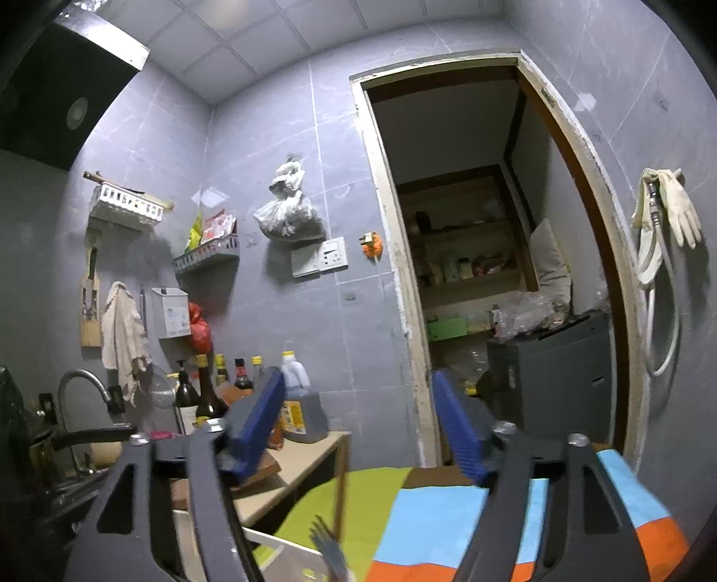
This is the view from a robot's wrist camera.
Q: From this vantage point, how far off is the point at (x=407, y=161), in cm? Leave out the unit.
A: 180.2
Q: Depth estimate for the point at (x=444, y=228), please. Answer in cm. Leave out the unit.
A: 190.1
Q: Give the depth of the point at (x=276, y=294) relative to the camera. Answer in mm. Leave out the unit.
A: 819
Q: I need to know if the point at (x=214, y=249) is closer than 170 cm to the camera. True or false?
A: True
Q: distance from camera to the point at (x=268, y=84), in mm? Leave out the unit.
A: 972
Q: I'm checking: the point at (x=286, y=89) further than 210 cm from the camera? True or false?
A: False
